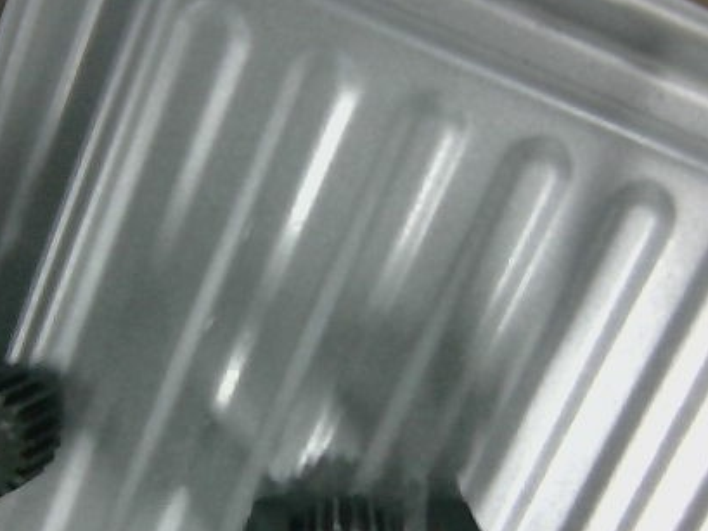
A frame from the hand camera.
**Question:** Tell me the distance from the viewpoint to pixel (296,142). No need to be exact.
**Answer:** 0.14 metres

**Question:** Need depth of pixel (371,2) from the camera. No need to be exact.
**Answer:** 0.14 metres

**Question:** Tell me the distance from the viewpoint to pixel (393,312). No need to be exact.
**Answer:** 0.15 metres

